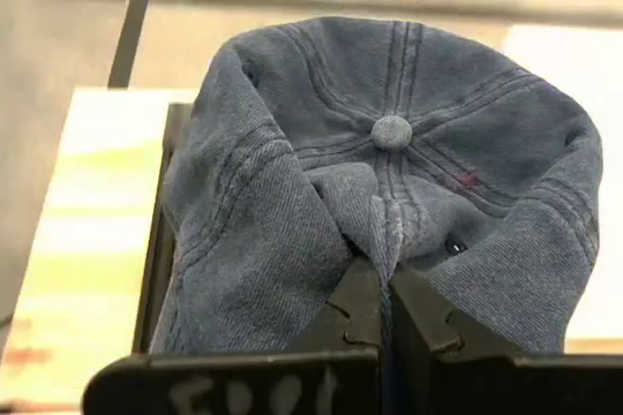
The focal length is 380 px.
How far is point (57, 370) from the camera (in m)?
0.33
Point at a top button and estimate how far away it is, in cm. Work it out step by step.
Pixel: (391, 128)
Endpoints: (372, 133), (411, 133)
Apparent span = 411 - 372 = 39 px
True span: about 1.9 cm
Distance from the camera = focal length * true span / apparent span = 380 * 1.9 / 39 = 18.5 cm
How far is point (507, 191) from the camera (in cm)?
16.6
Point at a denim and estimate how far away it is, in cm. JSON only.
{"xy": [253, 190], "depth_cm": 12.0}
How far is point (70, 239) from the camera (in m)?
0.37
